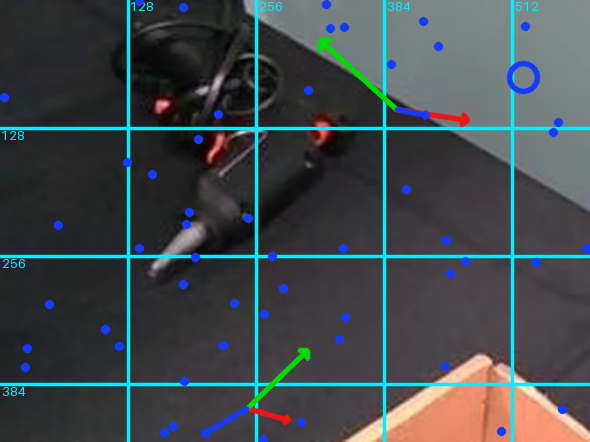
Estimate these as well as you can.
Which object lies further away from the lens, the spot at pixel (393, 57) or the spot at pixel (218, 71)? the spot at pixel (393, 57)
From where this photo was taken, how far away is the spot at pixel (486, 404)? 26.4 cm
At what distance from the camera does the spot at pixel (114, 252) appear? 36.7 cm
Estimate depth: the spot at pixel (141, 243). 37.2 cm
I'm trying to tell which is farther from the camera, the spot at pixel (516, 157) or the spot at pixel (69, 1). the spot at pixel (516, 157)
